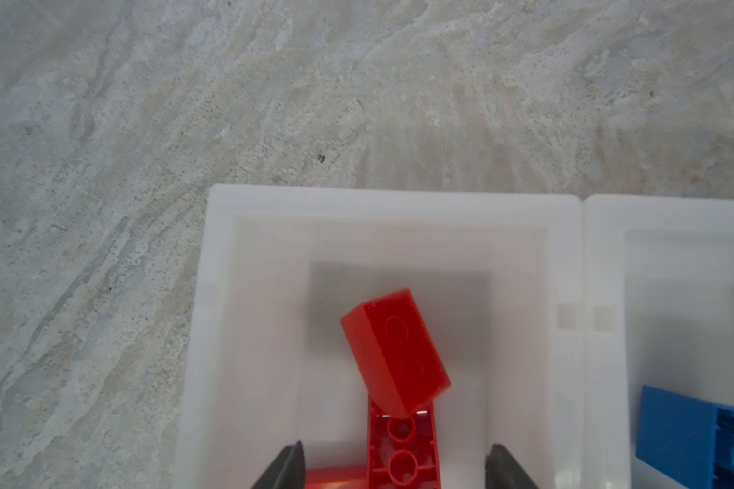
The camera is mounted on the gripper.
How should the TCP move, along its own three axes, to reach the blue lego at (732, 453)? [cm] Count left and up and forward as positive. (-12.3, -2.1, 1.6)
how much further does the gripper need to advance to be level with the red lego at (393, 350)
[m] 0.043
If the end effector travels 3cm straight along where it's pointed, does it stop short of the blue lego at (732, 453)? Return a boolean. false
